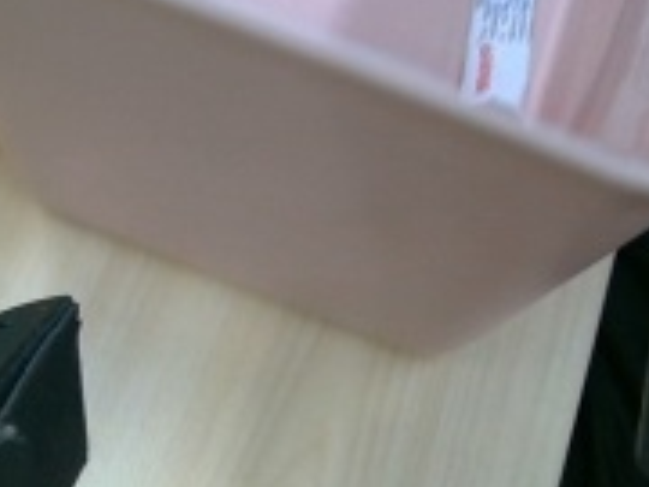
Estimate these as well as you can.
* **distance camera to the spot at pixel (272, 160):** 14.8cm
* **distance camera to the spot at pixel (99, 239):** 22.6cm
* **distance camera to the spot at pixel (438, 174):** 13.2cm
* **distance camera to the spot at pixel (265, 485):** 21.1cm
